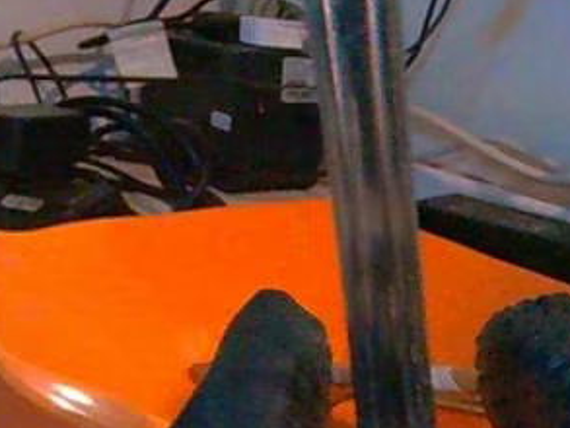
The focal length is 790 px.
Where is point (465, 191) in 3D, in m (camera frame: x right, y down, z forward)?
(0.126, -0.015, 0.537)

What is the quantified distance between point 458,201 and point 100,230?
0.963 feet

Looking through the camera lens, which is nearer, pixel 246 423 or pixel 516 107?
pixel 246 423

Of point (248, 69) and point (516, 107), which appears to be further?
point (248, 69)

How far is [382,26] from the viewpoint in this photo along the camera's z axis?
85 millimetres

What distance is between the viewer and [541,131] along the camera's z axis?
0.487m

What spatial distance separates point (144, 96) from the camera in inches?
24.06

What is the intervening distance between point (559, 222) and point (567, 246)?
0.050m

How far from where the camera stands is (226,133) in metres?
0.586

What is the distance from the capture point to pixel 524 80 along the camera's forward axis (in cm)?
49.7

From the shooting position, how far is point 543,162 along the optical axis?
1.599 feet

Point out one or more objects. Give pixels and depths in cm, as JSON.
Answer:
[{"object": "metal spoon", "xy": [353, 195], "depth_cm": 9.0}]

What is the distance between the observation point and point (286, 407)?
78 millimetres

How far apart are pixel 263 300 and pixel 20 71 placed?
63.9 centimetres

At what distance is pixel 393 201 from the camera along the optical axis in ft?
0.296

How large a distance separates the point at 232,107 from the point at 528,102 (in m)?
0.212

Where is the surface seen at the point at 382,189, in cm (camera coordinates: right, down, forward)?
(1.1, -0.3, 9.0)

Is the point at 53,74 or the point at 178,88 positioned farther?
the point at 53,74
